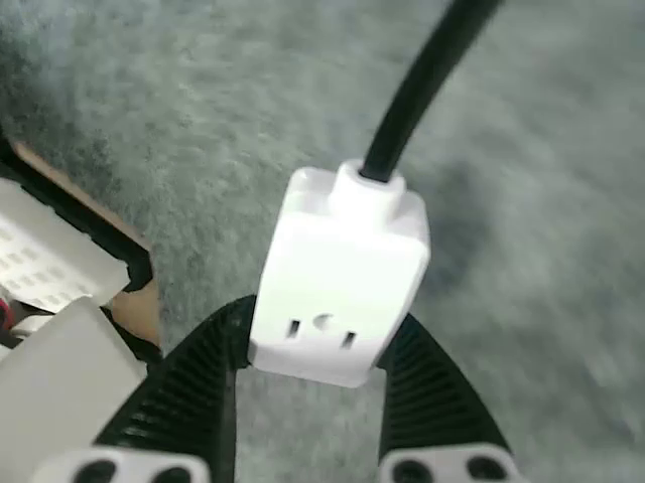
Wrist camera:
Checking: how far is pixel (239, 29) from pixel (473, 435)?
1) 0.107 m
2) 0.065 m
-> 1
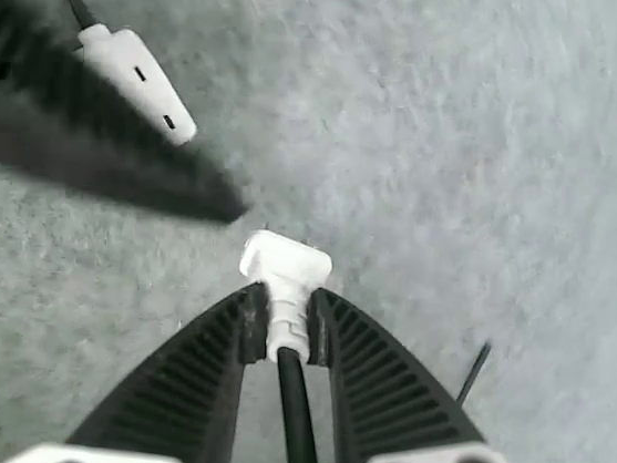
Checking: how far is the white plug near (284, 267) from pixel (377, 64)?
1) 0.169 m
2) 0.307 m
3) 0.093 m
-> 1
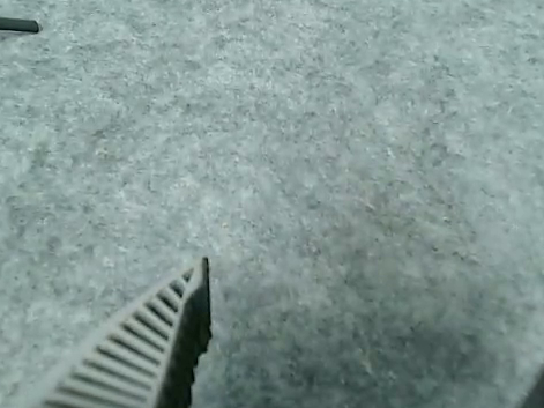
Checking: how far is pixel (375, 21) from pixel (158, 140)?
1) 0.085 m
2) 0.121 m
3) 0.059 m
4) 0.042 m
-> 2
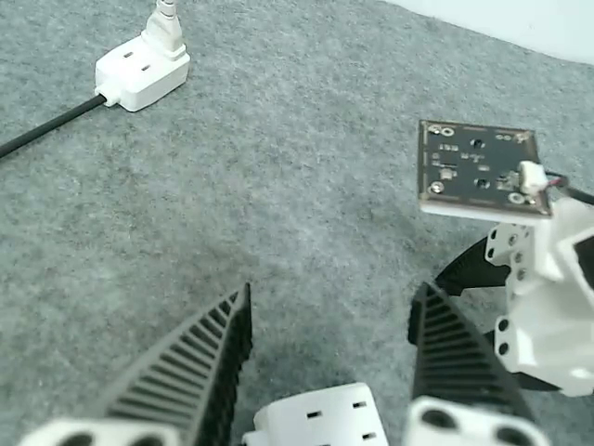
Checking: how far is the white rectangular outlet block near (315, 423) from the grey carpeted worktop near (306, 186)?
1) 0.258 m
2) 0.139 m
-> 2
